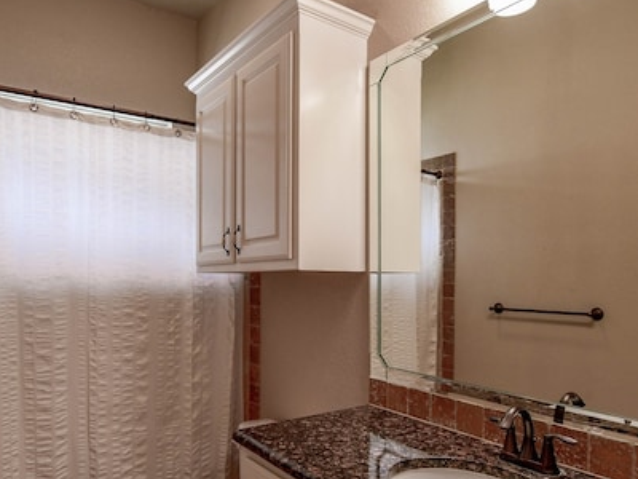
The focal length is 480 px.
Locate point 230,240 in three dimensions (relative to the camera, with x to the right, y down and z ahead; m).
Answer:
(-0.34, 0.01, 1.85)

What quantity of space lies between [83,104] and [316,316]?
1.38 meters

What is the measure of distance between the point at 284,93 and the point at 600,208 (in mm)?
976

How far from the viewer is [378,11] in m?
1.69

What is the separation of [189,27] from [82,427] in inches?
86.4

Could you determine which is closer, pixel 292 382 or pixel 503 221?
pixel 503 221

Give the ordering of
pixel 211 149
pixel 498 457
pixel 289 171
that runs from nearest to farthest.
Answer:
1. pixel 498 457
2. pixel 289 171
3. pixel 211 149

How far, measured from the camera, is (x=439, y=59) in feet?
4.72

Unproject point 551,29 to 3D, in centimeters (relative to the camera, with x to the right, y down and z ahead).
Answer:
(56, -51, 119)

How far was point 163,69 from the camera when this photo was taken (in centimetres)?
275

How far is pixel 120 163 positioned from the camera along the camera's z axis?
2.28m

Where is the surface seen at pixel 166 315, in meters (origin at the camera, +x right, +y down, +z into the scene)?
(-0.74, 0.37, 2.33)

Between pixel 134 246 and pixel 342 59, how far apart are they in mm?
1308

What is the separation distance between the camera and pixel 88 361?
6.96 ft

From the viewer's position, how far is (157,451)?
226cm

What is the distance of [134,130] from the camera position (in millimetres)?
2323

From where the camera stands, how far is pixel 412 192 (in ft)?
4.89

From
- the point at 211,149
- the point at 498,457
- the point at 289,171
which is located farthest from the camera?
the point at 211,149

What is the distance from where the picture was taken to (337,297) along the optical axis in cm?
183

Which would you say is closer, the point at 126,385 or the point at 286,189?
the point at 286,189

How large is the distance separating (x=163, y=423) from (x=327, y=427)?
1.28m

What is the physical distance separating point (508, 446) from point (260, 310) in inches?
58.0
